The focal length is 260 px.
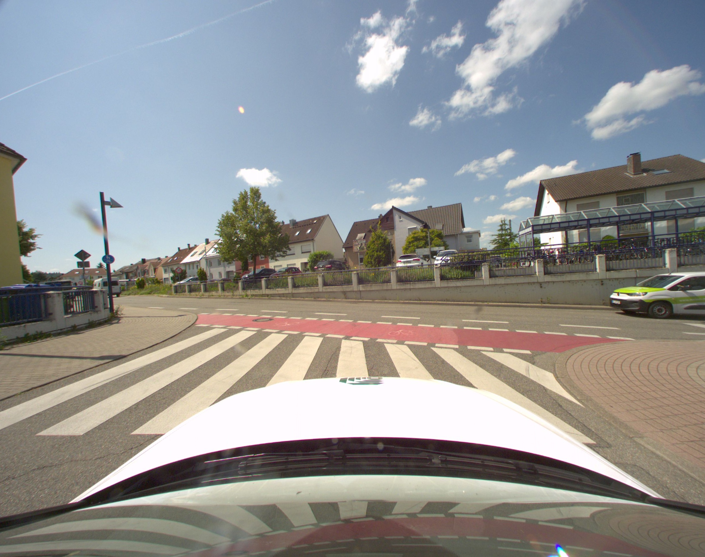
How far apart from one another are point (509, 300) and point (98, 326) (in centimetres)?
1787

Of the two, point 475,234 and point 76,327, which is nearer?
point 76,327

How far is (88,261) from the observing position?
43.3 ft

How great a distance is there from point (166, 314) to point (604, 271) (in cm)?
2055

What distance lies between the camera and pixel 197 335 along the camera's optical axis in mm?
7028

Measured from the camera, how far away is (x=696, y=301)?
9.84m

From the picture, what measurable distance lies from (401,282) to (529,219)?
29.2 feet

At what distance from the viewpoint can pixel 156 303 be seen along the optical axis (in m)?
18.9

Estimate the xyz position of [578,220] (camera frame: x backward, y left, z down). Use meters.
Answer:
(-15.12, -12.70, -3.18)

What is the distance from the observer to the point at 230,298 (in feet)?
69.7

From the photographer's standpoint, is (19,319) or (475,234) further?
(475,234)

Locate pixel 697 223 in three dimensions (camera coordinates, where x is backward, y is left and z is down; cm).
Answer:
(-2436, -3143, -486)

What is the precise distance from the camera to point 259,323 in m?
8.82

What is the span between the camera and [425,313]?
36.6 ft

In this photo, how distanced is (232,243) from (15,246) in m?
11.5

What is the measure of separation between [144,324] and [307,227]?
40753 millimetres

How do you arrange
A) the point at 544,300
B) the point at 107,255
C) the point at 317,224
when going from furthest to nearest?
1. the point at 317,224
2. the point at 544,300
3. the point at 107,255

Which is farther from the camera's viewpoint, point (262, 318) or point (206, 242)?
point (206, 242)

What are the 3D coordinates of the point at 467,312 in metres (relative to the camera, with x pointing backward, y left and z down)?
(-11.26, -4.70, 1.49)

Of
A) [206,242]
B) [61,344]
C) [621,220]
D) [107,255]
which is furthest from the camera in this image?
[206,242]

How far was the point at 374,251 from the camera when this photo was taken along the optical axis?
32.4m

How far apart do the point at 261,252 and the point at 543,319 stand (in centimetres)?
2160

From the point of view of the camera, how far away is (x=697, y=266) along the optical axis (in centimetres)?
1171
